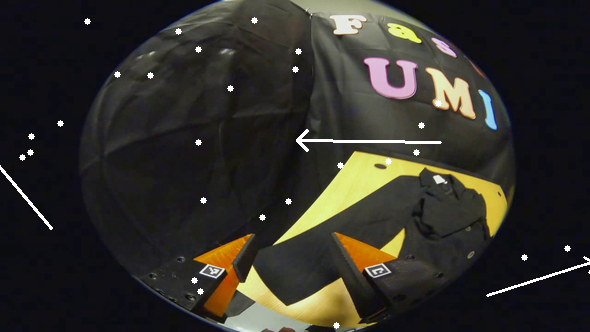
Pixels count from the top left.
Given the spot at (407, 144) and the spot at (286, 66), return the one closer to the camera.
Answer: spot at (286, 66)
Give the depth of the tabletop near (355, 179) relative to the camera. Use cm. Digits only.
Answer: 40.6
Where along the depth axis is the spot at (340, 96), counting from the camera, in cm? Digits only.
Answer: 71.5
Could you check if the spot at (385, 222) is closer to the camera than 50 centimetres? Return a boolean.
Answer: true
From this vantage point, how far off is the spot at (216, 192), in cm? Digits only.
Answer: 33.5
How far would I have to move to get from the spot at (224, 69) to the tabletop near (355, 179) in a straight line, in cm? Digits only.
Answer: 50.4
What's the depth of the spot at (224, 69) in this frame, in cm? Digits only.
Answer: 25.5
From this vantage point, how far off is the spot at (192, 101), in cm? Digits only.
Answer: 22.4
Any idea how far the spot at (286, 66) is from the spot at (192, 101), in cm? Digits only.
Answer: 42.8
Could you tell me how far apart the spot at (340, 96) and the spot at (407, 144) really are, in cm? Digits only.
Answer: 48.1
